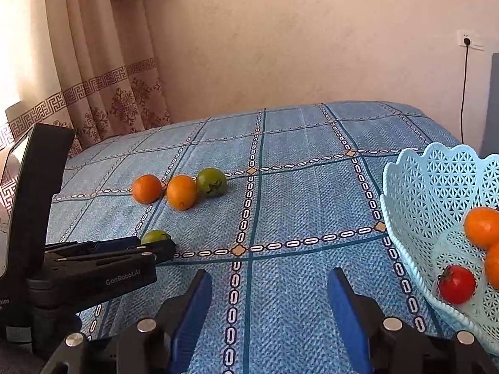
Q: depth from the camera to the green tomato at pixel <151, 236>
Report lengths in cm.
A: 21.5
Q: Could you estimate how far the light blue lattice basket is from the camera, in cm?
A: 19.8
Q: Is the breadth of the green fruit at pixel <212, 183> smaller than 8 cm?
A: yep
